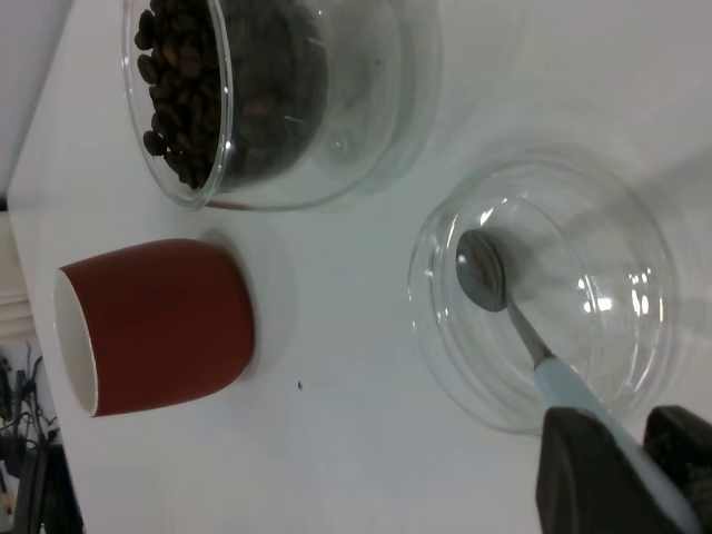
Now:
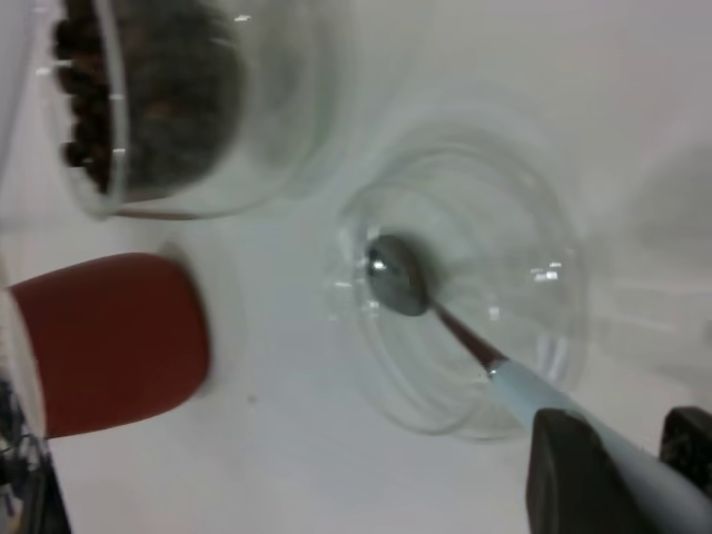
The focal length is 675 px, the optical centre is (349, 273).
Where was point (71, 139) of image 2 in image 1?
[154, 128]
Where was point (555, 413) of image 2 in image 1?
on the gripper
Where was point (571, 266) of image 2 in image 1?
[661, 271]
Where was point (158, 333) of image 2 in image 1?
[207, 318]
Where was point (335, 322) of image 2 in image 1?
[397, 315]
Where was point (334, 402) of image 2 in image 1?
[390, 392]
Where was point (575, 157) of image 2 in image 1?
[675, 169]
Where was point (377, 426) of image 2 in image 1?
[437, 418]
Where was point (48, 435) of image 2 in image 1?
[96, 413]
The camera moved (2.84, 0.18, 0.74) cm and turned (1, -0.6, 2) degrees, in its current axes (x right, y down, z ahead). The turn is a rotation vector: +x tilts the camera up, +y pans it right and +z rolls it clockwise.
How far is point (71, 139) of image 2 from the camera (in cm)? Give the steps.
Same point in image 1: (154, 128)
Lens distortion: small
Without the rotation = (154, 128) rotated by (-1, 0.6, -2) degrees = (158, 147)
Shift in x = 158 - 71 = 87 px
Pixels from centre = 158 - 349 = -191 px
Depth = (focal length · move right - pixels from centre · move ahead) / shift = (675 · 2.84 - (-191) · 0.74) / 87 = (1917 - (-141.34)) / 87 = 2058.34 / 87 = 23.7 cm
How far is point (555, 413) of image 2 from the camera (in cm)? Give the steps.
Same point in image 1: it moves with the camera, so can't triangulate
Depth by eye ≈ 12.1 cm
